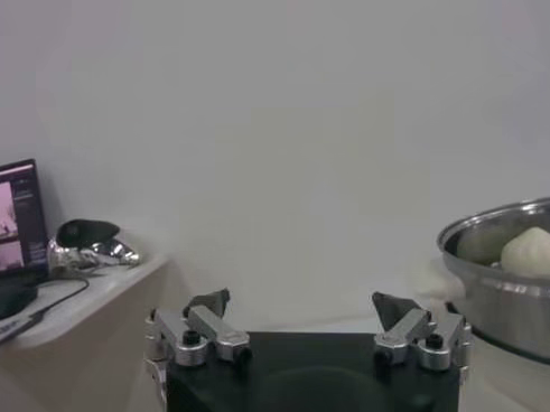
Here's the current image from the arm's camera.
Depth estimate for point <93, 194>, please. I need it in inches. 31.1
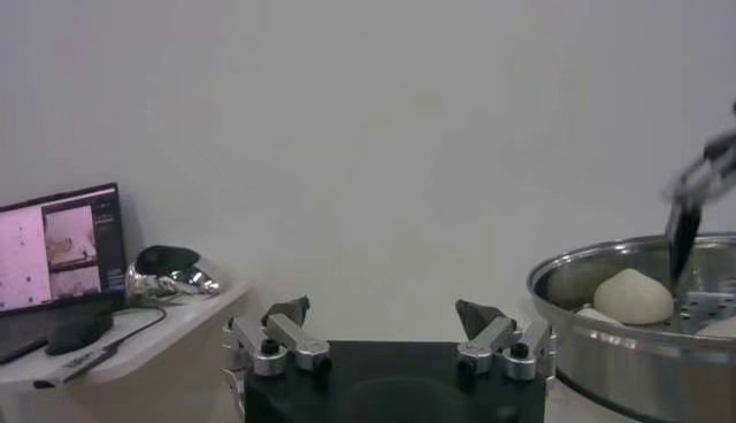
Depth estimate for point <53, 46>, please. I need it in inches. 31.0
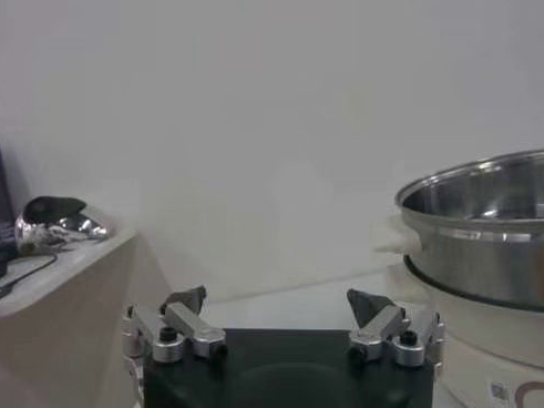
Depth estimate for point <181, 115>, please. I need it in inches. 28.4
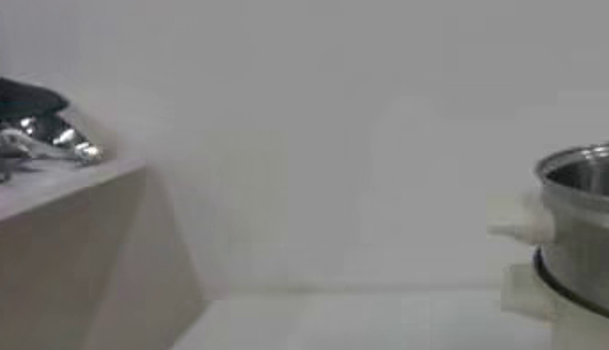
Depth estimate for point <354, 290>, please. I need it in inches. 31.3
